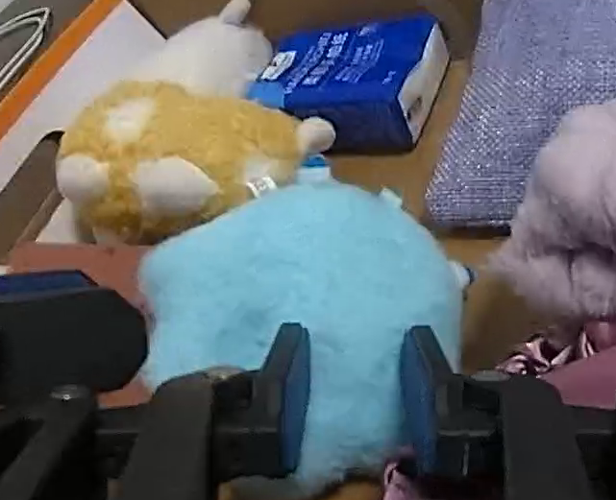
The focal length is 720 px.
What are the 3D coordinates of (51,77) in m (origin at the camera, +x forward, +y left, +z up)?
(0.294, 0.114, 0.074)

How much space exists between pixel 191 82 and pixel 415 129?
0.091 m

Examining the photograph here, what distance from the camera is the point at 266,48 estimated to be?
0.997ft

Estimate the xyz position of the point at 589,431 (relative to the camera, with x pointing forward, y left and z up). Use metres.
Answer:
(0.087, -0.037, -0.025)

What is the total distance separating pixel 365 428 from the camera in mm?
139

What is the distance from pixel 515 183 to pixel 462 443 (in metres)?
0.120

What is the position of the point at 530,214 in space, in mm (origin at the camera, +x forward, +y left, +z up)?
(144, -46, 7)

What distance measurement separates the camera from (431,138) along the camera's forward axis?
25.4 cm

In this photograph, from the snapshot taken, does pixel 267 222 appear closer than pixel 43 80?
Yes

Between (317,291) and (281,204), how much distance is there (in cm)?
3.0

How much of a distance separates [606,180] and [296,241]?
78 millimetres

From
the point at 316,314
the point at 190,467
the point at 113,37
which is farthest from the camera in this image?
the point at 113,37

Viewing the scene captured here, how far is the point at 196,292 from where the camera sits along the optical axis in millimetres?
178

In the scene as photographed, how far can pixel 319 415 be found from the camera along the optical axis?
140 millimetres

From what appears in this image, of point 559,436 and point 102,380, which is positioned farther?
point 102,380

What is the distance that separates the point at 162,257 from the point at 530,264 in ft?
0.315

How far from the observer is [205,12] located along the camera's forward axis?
1.051 feet

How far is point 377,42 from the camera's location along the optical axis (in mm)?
268

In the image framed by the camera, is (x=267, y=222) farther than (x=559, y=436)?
Yes

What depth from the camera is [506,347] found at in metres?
0.185

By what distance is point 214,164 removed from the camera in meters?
0.222

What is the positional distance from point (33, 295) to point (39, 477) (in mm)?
58

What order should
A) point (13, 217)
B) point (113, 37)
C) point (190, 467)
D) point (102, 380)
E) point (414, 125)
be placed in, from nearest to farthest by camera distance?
point (190, 467), point (102, 380), point (414, 125), point (13, 217), point (113, 37)
